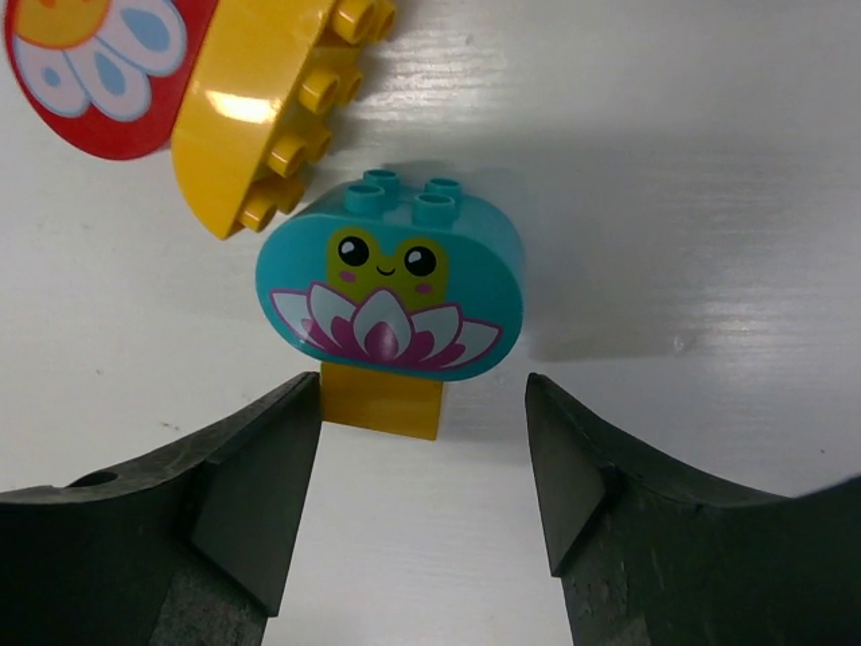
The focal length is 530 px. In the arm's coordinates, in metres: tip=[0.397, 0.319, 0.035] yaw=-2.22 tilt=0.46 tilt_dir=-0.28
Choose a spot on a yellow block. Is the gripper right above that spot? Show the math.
Yellow block: at (384, 403)
Going straight down, the gripper lands at: (421, 386)
Error right in the picture ≈ -0.004 m
Error up in the picture ≈ 0.008 m, after correcting for the viewing angle (in raw pixels, the point is below the landing spot)
Picture right, in the arm's axes = (cos(yaw), sin(yaw)) = (cos(-2.22), sin(-2.22)) = (-0.605, -0.797)
Picture up, in the arm's axes = (-sin(yaw), cos(yaw)) = (0.797, -0.605)
Move = error right · picture right + error up · picture up = -0.004 · (-0.605, -0.797) + 0.008 · (0.797, -0.605) = (0.009, -0.002) m
Goal = tip + move = (0.397, 0.319) + (0.009, -0.002) = (0.406, 0.317) m
Length of the move = √(0.009² + (-0.002)²) = 0.009 m
Lined up (within 0.02 m)? 0.009 < 0.02, so yes
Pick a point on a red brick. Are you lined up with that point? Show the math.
Red brick: at (94, 54)
Going straight down, the gripper lands at: (421, 386)
Error right in the picture ≈ -0.061 m
Error up in the picture ≈ 0.084 m
Picture right, in the arm's axes = (cos(yaw), sin(yaw)) = (cos(-2.22), sin(-2.22)) = (-0.605, -0.797)
Picture up, in the arm's axes = (-sin(yaw), cos(yaw)) = (0.797, -0.605)
Move = error right · picture right + error up · picture up = -0.061 · (-0.605, -0.797) + 0.084 · (0.797, -0.605) = (0.104, -0.002) m
Goal = tip + move = (0.397, 0.319) + (0.104, -0.002) = (0.501, 0.317) m
Length of the move = √(0.104² + (-0.002)²) = 0.104 m
Lined up (within 0.02 m)? 0.104 ≥ 0.02, so no
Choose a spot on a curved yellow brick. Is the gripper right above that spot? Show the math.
Curved yellow brick: at (269, 101)
Going straight down, the gripper lands at: (421, 386)
Error right in the picture ≈ -0.025 m
Error up in the picture ≈ 0.075 m
Picture right, in the arm's axes = (cos(yaw), sin(yaw)) = (cos(-2.22), sin(-2.22)) = (-0.605, -0.797)
Picture up, in the arm's axes = (-sin(yaw), cos(yaw)) = (0.797, -0.605)
Move = error right · picture right + error up · picture up = -0.025 · (-0.605, -0.797) + 0.075 · (0.797, -0.605) = (0.075, -0.025) m
Goal = tip + move = (0.397, 0.319) + (0.075, -0.025) = (0.472, 0.294) m
Length of the move = √(0.075² + (-0.025)²) = 0.079 m
Lined up (within 0.02 m)? 0.079 ≥ 0.02, so no
